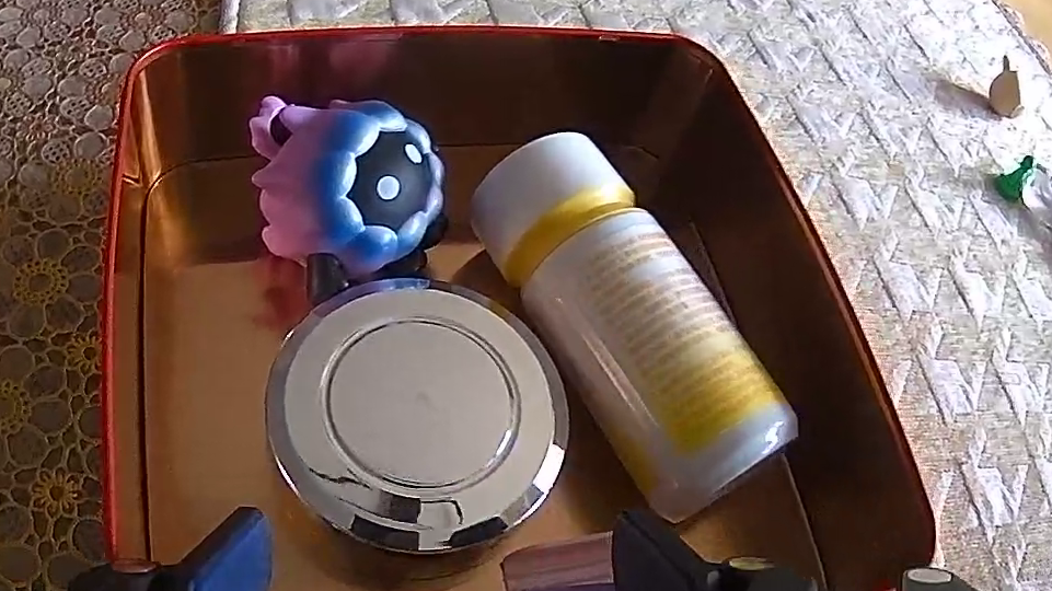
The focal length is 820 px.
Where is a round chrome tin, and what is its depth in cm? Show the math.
Location: (417, 423)
Opposite edges: (267, 387), (566, 448)
Span in pixels = sqrt((566 - 267)^2 + (448 - 387)^2) = 305 px
Real span ≈ 7.4 cm
Distance from the camera = focal length * real span / span in pixels = 820 * 7.4 / 305 = 19.9 cm
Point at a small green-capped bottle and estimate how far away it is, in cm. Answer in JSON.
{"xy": [1050, 196], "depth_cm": 32.3}
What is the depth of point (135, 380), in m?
0.21
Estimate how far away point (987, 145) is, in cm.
35.6
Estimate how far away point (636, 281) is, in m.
0.20
